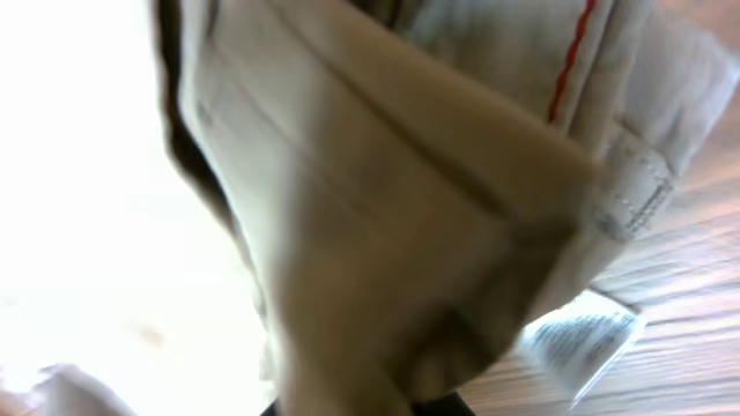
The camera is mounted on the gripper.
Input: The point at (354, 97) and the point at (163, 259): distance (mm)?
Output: From the point at (354, 97) to the point at (163, 259) it is 143 mm.
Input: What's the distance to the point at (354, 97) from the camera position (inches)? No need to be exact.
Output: The distance between the lens and the point at (354, 97) is 5 in.
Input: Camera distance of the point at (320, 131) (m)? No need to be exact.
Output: In camera coordinates, the point at (320, 131) has a depth of 0.14 m.
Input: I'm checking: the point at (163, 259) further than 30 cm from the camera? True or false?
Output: False
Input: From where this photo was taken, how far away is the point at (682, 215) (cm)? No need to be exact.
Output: The point at (682, 215) is at a depth of 11 cm.
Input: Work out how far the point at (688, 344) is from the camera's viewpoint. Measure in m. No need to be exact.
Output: The z-distance from the camera to the point at (688, 344) is 0.12 m.
